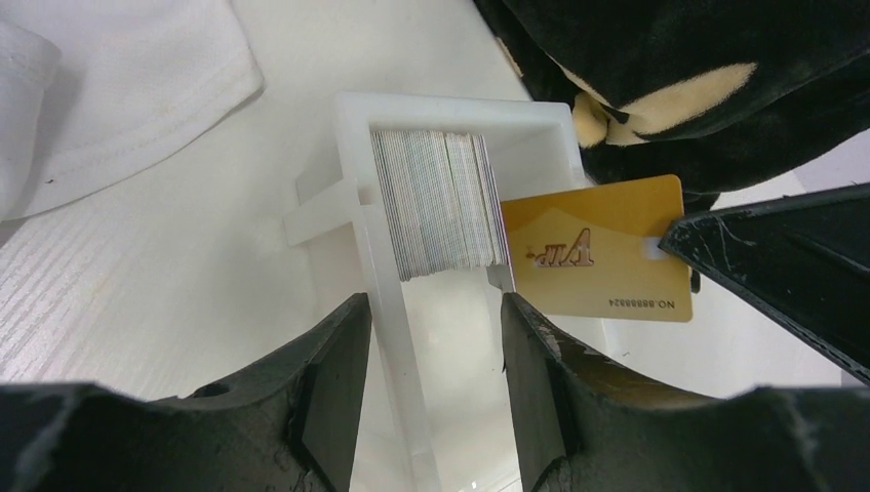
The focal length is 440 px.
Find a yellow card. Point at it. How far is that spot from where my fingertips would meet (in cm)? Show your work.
Where the fingertips would meet: pixel (436, 302), depth ~ 14.9 cm
Yellow card: pixel (593, 269), depth ~ 17.8 cm
Forward = object depth - fingertip depth = 17.8 - 14.9 = 2.9 cm
Right of the fingertips ~ 6.3 cm
Down from the fingertips ~ -1.0 cm
Straight-line distance = sqrt(forward**2 + right**2 + down**2) = sqrt(2.9**2 + 6.3**2 + (-1.0)**2) = 7.0 cm
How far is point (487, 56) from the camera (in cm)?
29.2
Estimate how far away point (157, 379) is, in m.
0.168
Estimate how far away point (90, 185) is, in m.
0.162
